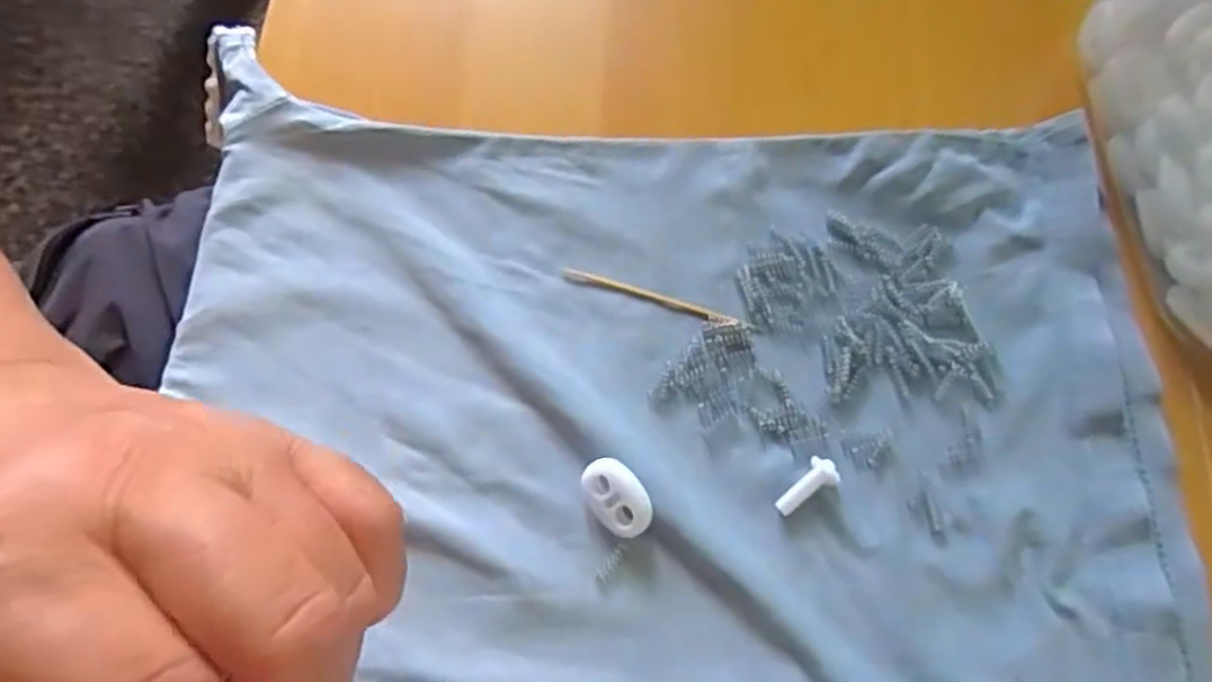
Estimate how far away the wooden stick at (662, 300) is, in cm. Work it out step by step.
Opposite edges: (562, 272), (741, 323)
True span ~ 5.6 cm
Span in the image = sqrt((741 - 562)**2 + (323 - 272)**2) = 186 px
Focal length ~ 850 px
Distance = focal length * true span / span in the image = 850 * 5.6 / 186 = 25.6 cm
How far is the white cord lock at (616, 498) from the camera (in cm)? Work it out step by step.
Opposite edges: (591, 462), (643, 533)
True span ~ 2.4 cm
Span in the image = sqrt((643 - 591)**2 + (533 - 462)**2) = 88 px
Distance = focal length * true span / span in the image = 850 * 2.4 / 88 = 23.2 cm
